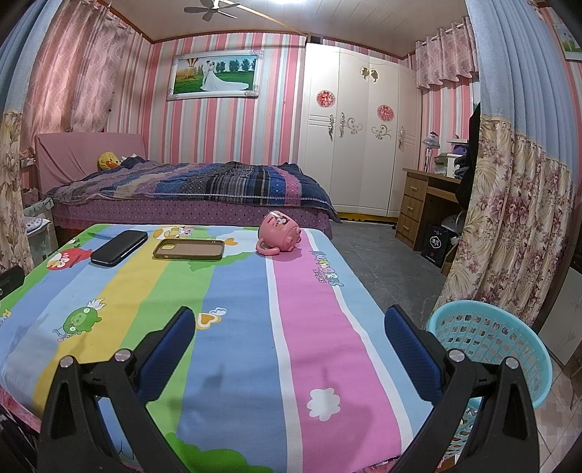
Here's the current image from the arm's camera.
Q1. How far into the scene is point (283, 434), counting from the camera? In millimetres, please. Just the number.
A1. 145

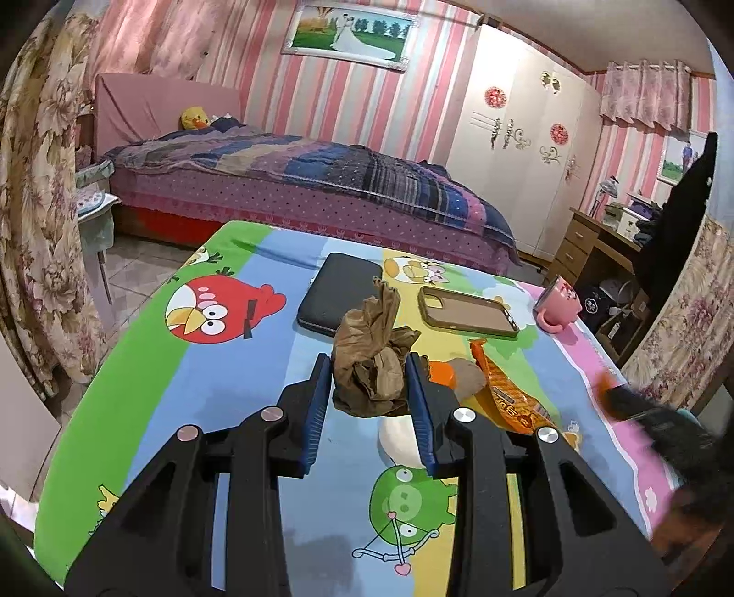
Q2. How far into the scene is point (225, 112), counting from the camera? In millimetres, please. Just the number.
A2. 2159

